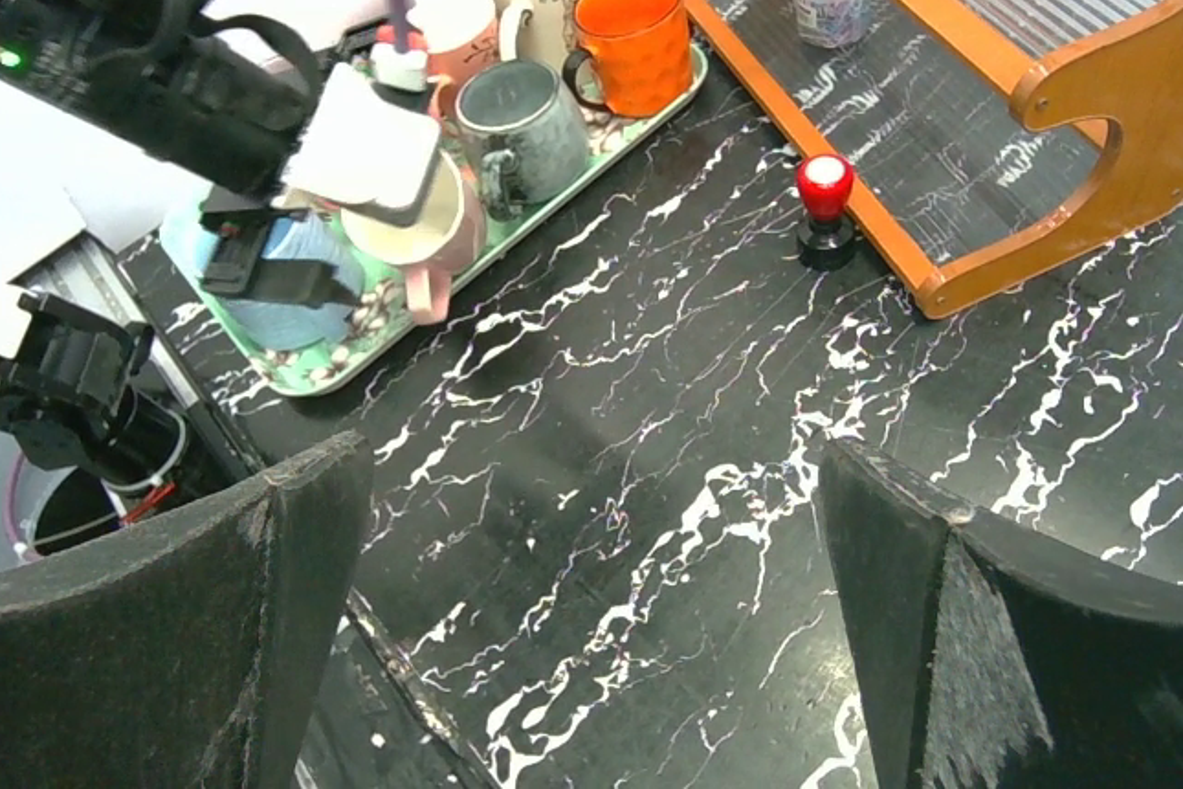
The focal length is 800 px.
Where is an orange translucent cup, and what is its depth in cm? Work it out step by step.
Location: (630, 13)
Endpoints: (578, 43), (690, 43)
Span in the image = 690 - 578 = 112 px
True span: about 8.9 cm
Depth = focal length * true span / span in the image = 800 * 8.9 / 112 = 63.6 cm
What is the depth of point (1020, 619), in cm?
7.4
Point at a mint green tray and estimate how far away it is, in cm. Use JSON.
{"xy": [310, 371], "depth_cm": 59.4}
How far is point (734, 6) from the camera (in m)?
0.736
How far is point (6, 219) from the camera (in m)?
0.701
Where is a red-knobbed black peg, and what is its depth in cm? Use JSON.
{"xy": [824, 175], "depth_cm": 49.5}
